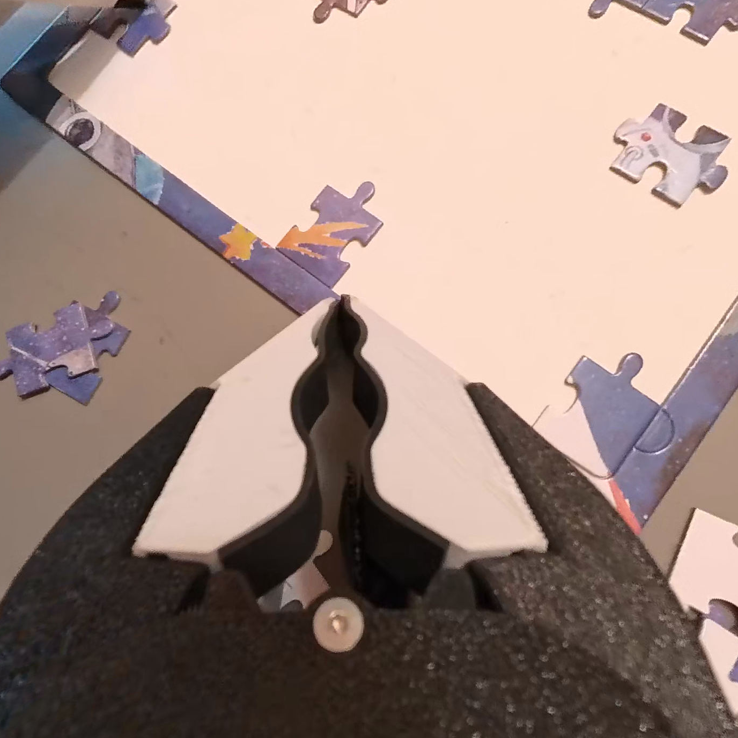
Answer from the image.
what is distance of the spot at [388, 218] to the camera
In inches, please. 6.3 inches
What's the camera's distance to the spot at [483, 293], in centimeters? 15.4 centimeters
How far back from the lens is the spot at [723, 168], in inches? 6.1 inches
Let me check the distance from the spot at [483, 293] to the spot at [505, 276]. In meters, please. 0.010 meters
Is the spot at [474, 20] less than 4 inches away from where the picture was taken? No
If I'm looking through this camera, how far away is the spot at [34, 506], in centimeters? 15.0 centimeters
